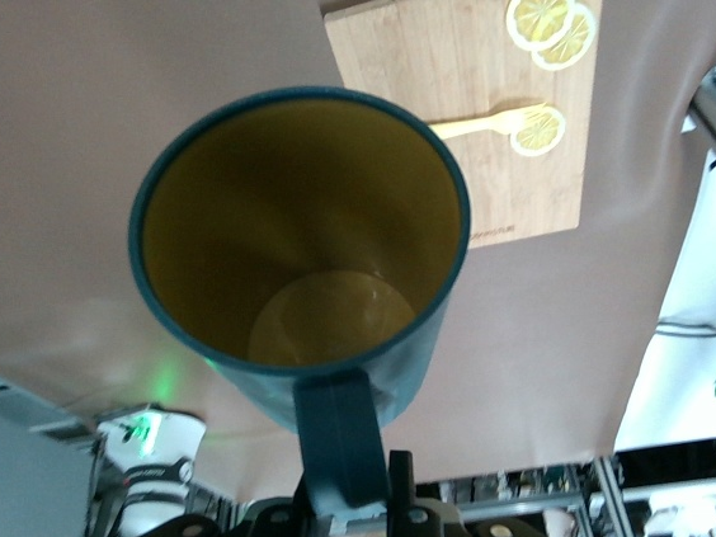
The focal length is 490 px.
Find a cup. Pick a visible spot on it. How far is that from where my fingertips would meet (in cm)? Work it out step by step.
Where the fingertips would meet: at (360, 496), depth ≈ 16.4 cm
Cup: at (298, 234), depth ≈ 18.8 cm
Forward = object depth − fingertip depth = 18.8 − 16.4 = 2.4 cm
Right of the fingertips ≈ -2.5 cm
Down from the fingertips ≈ -9.1 cm
Distance = √(forward² + right² + down²) = √(2.4² + (-2.5)² + (-9.1)²) = 9.7 cm
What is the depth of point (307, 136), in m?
0.152
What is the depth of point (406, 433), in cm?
122.7
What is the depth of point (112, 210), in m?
0.595
